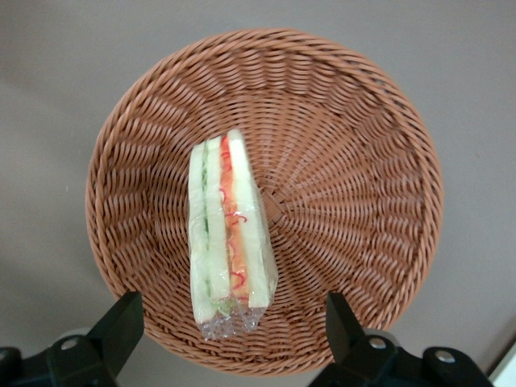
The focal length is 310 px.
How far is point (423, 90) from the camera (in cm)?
29.1
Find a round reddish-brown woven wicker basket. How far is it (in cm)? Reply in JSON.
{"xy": [343, 155], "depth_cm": 28.7}
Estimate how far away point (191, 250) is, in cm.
21.5
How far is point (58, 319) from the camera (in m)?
0.333
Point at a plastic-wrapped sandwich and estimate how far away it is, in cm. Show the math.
Pixel: (234, 273)
Edges: (189, 238), (266, 229)
Apparent size = sqrt((266 - 189)^2 + (238 - 229)^2) = 78 px
True size: about 5.5 cm
Depth = focal length * true size / apparent size = 310 * 5.5 / 78 = 21.9 cm
